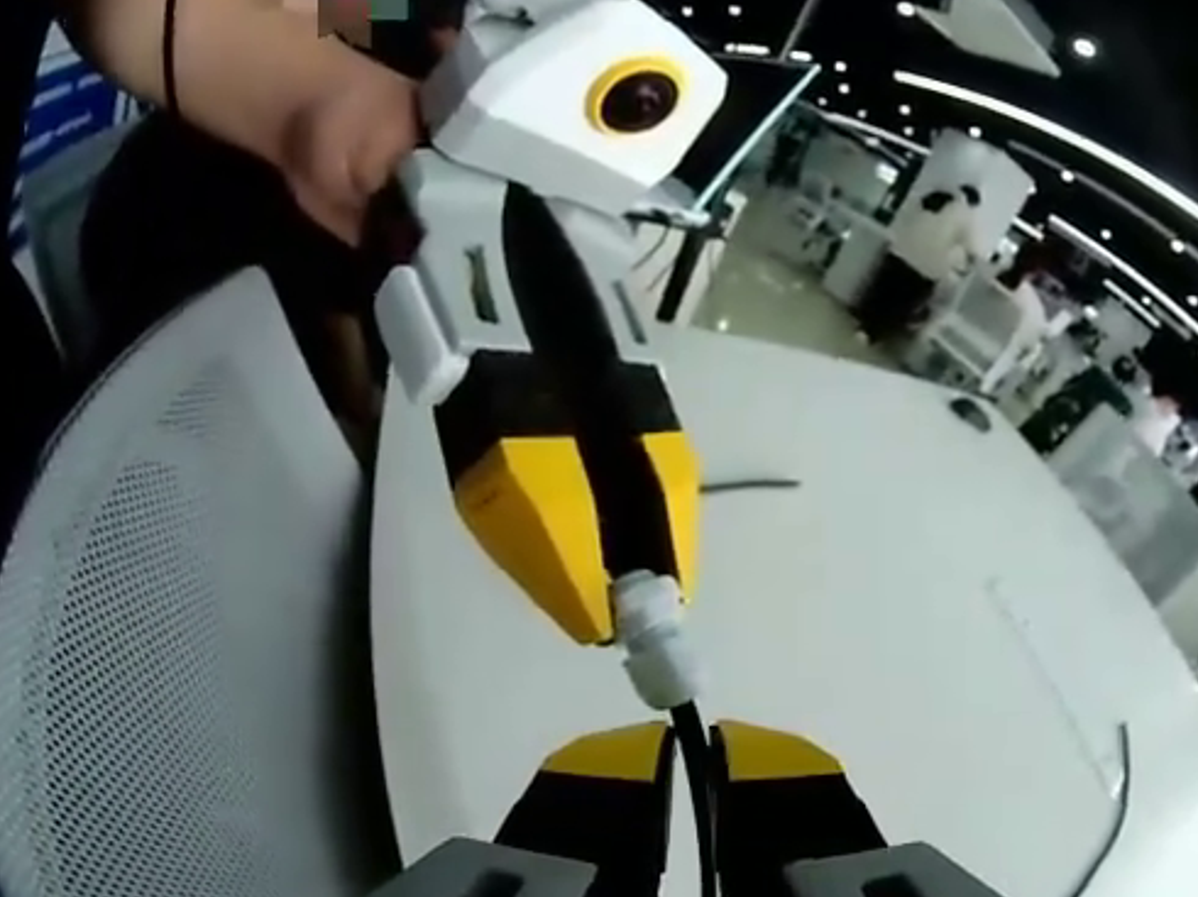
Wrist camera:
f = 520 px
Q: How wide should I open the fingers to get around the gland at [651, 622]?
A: 1.4 centimeters
